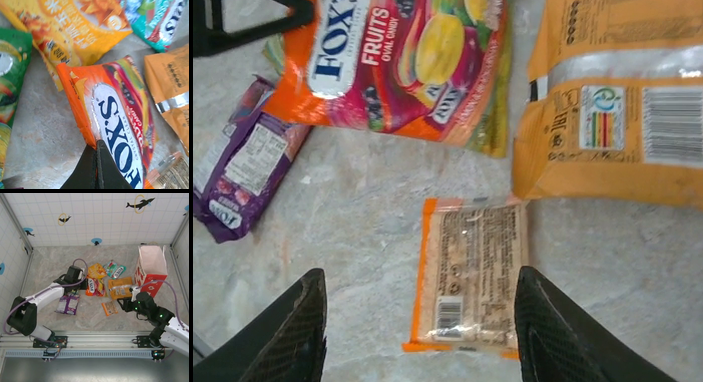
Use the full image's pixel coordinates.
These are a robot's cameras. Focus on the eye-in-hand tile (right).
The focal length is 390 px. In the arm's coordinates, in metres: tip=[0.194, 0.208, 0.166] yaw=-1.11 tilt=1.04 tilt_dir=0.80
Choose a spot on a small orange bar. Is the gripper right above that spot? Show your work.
Small orange bar: pixel (476, 269)
Where the gripper would land: (560, 326)
Gap right in the picture ≈ -0.042 m
Gap up in the picture ≈ 0.032 m
Picture right, in the arm's axes = (cos(yaw), sin(yaw)) = (cos(-1.11), sin(-1.11)) = (0.445, -0.896)
Picture up, in the arm's axes = (-sin(yaw), cos(yaw)) = (0.896, 0.445)
Move = gap right × picture right + gap up × picture up = -0.042 × (0.445, -0.896) + 0.032 × (0.896, 0.445) = (0.010, 0.052) m
New position = tip + move = (0.194, 0.208) + (0.010, 0.052) = (0.204, 0.260) m
Length of the move = √(0.010² + 0.052²) = 0.053 m
Lined up (within 0.02 m)? 0.053 ≥ 0.02, so no
